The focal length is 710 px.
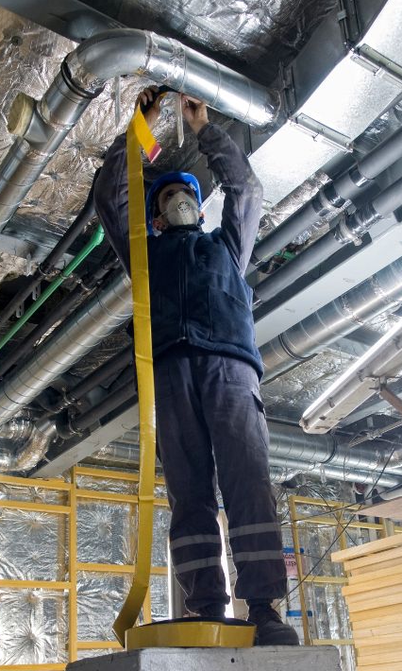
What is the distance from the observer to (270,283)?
3162 millimetres

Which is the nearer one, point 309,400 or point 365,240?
point 365,240

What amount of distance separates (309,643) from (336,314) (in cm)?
308

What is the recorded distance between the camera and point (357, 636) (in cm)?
438

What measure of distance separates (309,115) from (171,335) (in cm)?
96

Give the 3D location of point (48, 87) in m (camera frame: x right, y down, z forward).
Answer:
(-0.52, -0.84, 2.41)

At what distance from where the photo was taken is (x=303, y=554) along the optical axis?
18.9 feet

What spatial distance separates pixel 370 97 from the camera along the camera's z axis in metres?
2.25

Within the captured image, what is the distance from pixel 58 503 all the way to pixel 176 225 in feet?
11.0

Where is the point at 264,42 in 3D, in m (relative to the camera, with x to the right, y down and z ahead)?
(0.22, -1.01, 2.44)

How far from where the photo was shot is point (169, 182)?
7.37ft

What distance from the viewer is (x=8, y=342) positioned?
4.29 m

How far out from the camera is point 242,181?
2.10 meters

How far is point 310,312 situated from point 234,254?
1388 millimetres

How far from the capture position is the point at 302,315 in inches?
136

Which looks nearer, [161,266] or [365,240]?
[161,266]

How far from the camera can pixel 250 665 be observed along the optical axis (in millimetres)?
1344

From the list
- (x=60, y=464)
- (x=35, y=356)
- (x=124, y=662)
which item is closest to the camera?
(x=124, y=662)

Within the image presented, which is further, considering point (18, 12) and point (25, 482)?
point (25, 482)

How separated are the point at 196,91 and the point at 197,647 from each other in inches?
63.6

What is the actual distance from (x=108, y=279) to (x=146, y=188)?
473 mm

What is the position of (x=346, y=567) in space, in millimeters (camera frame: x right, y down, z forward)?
(951, 1511, 4612)

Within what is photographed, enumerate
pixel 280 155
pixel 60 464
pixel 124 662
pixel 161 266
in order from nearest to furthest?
pixel 124 662 → pixel 161 266 → pixel 280 155 → pixel 60 464
